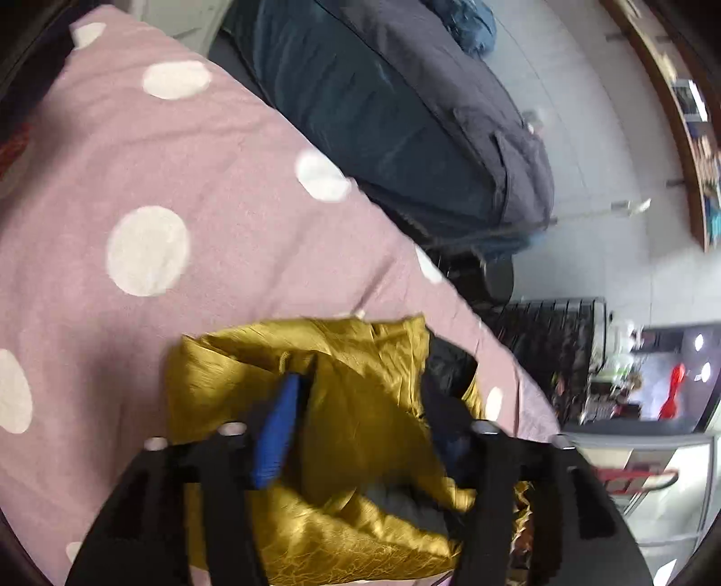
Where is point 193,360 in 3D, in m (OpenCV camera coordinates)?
(-0.116, 0.039, 0.168)

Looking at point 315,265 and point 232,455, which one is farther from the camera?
point 315,265

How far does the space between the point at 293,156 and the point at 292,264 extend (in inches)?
4.81

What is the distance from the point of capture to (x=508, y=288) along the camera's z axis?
1.133 m

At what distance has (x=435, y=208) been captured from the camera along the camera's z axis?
0.754m

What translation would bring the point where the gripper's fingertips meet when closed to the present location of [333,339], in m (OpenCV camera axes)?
(-0.023, -0.004, 0.119)

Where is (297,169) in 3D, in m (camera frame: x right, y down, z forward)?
(-0.065, -0.145, 0.267)

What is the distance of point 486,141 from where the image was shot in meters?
0.549

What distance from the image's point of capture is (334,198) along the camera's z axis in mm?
296

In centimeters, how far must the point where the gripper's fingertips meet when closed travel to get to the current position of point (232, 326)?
13.9

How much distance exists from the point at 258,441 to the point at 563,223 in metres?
1.488

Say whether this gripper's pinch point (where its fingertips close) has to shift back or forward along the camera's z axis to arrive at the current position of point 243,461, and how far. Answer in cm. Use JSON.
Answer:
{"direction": "back", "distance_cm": 6.5}

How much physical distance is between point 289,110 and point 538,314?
1.459 metres

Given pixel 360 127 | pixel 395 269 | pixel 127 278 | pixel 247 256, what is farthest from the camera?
pixel 360 127

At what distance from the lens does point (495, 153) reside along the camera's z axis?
55.6cm

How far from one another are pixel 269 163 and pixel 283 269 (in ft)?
0.371

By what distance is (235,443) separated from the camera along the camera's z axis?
6.8 cm

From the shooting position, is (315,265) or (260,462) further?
(315,265)

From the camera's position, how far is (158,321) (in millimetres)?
178

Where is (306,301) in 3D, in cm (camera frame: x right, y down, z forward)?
(-5.0, -0.3, 26.6)

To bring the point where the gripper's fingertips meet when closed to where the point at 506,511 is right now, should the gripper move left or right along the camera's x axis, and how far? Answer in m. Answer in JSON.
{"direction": "right", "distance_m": 0.033}

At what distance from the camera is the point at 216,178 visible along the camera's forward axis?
21.2 cm

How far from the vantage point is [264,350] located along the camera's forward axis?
0.675 ft

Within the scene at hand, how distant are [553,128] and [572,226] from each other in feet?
1.586

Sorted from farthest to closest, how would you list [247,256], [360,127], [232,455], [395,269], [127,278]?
[360,127] → [395,269] → [247,256] → [127,278] → [232,455]

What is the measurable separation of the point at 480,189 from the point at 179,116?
25.87 inches
